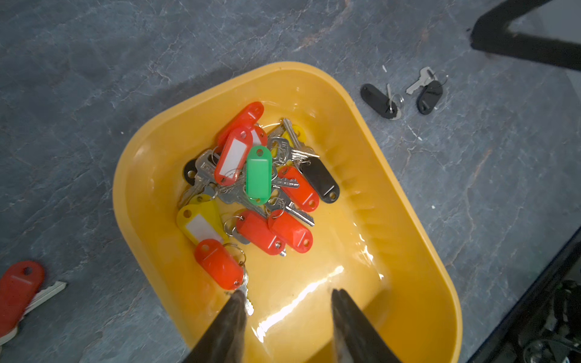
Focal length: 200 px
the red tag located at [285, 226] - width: 2.1 cm
